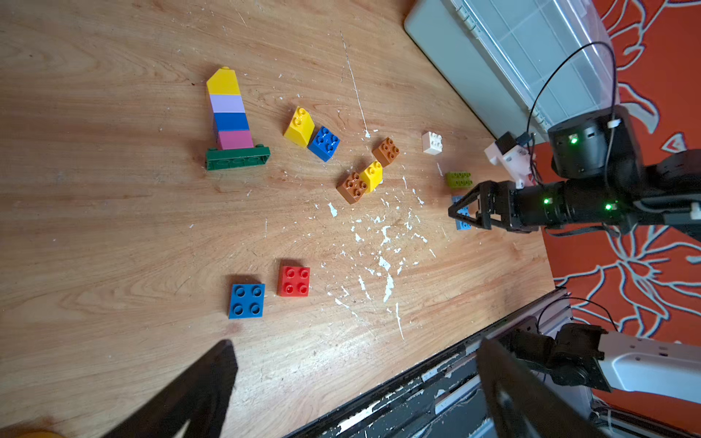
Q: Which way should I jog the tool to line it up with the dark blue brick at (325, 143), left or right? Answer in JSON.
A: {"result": "left"}
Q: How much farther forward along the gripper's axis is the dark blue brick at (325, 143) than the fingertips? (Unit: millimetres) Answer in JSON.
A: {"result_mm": 276}
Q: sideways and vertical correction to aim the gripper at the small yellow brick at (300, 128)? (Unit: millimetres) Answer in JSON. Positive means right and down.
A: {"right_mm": -67, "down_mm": -36}
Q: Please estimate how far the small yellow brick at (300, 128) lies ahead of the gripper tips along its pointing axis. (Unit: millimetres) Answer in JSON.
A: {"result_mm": 260}
